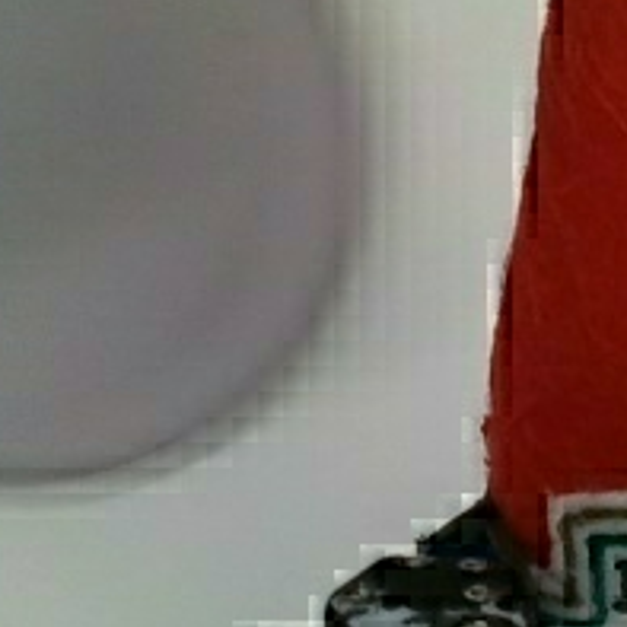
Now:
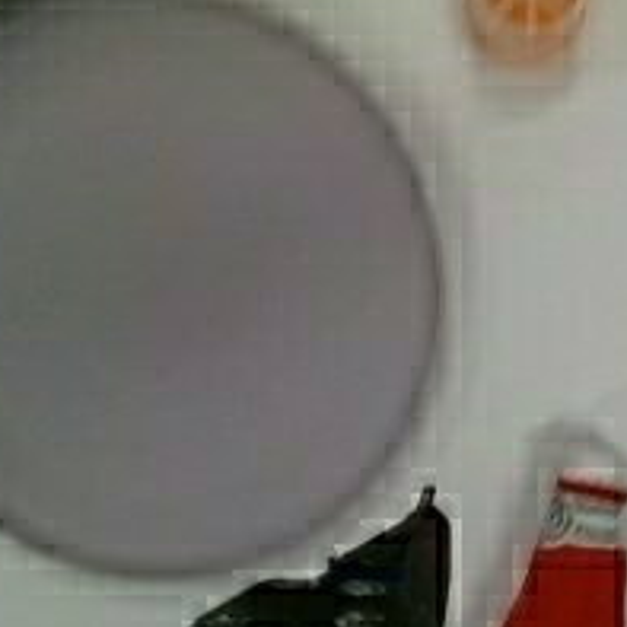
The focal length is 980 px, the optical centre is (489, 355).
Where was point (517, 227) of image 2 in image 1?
hidden
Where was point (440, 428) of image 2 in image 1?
hidden
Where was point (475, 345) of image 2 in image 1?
hidden
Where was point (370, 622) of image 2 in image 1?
on the gripper
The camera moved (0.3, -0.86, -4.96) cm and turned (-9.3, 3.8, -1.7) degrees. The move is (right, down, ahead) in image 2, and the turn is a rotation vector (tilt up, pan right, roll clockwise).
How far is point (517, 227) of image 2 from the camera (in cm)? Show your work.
In image 1: hidden, so can't triangulate
Depth: about 42.1 cm
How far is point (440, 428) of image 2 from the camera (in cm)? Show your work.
In image 1: hidden, so can't triangulate
Depth: about 42.2 cm
